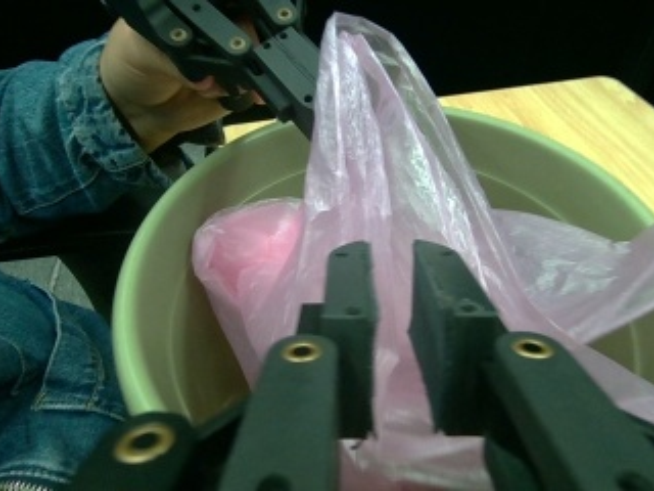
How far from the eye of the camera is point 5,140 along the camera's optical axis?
12.97 inches

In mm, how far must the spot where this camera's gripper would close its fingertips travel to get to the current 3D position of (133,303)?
102

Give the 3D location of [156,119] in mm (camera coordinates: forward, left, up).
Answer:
(281, 105, 78)

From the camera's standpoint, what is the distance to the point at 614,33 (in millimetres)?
1425

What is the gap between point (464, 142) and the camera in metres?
0.238

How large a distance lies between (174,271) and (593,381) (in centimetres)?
17.8

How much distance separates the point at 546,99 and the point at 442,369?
66.2 centimetres

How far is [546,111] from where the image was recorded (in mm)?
597

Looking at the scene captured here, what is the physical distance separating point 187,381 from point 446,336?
0.475ft

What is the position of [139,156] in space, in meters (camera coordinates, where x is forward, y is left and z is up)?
(0.298, 0.122, 0.058)

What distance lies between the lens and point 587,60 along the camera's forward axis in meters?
1.497

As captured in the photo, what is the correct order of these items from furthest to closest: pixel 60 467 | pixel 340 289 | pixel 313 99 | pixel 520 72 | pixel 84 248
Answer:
1. pixel 520 72
2. pixel 84 248
3. pixel 60 467
4. pixel 313 99
5. pixel 340 289

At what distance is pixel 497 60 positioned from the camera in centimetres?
145.4

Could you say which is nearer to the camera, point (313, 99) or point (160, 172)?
point (313, 99)

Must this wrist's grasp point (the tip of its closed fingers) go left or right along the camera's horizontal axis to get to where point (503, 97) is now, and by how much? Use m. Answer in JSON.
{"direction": "right", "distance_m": 0.241}

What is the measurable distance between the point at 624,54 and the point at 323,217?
1.780m

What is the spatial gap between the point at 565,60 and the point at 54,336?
170.8 cm

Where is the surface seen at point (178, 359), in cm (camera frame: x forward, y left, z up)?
(18.8, 6.1, -4.7)

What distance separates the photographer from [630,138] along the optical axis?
1.789ft

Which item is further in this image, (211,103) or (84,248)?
(84,248)

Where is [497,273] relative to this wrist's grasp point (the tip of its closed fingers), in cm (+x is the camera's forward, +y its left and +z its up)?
(3.1, -4.1, -0.3)

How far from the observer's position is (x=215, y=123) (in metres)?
0.300

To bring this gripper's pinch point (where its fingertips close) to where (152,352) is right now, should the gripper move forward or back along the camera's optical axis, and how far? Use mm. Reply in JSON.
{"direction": "forward", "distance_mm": 52}

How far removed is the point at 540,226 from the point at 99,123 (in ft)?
0.872

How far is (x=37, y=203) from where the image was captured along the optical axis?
35.5cm

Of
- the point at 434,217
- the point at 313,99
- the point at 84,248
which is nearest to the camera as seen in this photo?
the point at 434,217
